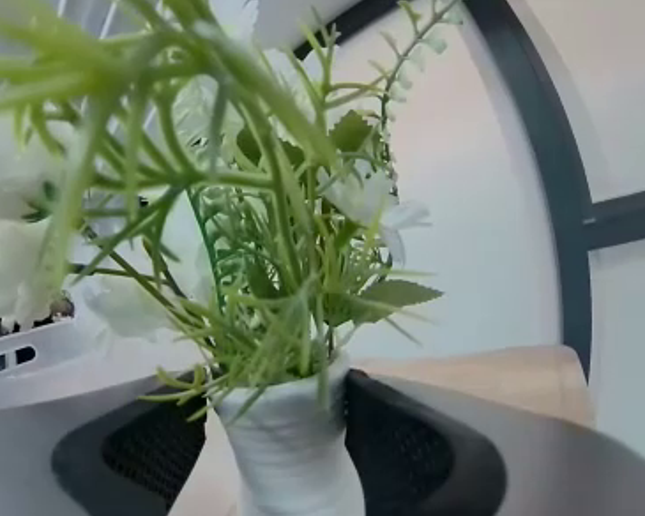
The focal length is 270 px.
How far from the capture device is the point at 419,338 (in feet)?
2.829

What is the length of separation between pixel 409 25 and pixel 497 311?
36.04 inches

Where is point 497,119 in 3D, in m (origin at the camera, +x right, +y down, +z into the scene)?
(0.490, -0.366, 0.632)

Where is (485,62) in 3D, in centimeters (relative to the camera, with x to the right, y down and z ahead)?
(48.0, -53.5, 60.8)

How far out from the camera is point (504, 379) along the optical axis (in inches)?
15.01

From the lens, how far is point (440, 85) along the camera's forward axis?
692mm

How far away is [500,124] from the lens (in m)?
0.629

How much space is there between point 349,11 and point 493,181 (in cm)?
74.4

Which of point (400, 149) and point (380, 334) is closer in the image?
point (400, 149)

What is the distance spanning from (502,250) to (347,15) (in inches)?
35.91

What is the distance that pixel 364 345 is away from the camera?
98.9 centimetres

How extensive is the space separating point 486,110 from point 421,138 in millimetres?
204

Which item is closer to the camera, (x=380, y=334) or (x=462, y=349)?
(x=462, y=349)

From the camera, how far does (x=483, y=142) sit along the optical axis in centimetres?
66.7

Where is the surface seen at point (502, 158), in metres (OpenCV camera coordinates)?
(0.495, -0.259, 0.646)

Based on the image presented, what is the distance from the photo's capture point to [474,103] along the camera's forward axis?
2.149ft

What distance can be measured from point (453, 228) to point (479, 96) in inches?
15.14

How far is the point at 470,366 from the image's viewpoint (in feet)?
1.458

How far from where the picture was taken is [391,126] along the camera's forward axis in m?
0.801

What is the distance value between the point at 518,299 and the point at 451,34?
2.577 feet
